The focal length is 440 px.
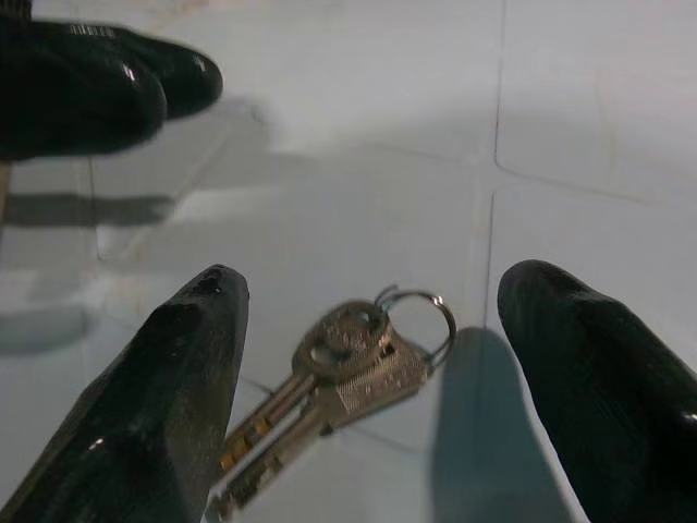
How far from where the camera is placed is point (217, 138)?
172 mm

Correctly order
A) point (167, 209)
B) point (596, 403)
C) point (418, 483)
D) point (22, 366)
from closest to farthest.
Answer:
point (596, 403) → point (418, 483) → point (22, 366) → point (167, 209)

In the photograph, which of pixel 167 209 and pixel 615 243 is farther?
pixel 167 209

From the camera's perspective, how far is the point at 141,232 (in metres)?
0.141

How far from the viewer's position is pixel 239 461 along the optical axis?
3.69 inches

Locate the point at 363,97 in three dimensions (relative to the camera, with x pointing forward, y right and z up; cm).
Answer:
(18.2, 0.7, 6.5)

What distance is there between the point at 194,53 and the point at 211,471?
0.334 feet

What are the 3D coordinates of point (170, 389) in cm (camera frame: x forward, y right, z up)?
(6.1, -2.4, -1.9)

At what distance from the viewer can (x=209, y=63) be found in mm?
121

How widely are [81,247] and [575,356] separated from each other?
140 millimetres

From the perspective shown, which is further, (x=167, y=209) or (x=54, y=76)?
(x=167, y=209)

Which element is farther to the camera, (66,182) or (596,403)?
(66,182)

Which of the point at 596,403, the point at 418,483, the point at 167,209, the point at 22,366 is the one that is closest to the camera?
the point at 596,403

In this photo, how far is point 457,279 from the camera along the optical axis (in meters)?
0.120

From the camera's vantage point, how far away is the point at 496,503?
0.279ft

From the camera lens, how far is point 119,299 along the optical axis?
12.5 centimetres

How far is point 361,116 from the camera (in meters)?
0.173

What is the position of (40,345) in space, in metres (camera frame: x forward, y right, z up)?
(0.116, -0.081, -0.024)

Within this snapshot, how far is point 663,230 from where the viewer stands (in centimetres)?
12.5

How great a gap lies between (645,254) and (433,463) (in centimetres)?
8.2

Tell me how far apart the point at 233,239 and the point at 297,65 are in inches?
4.14

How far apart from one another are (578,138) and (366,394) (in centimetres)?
12.3

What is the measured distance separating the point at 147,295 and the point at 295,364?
0.168ft
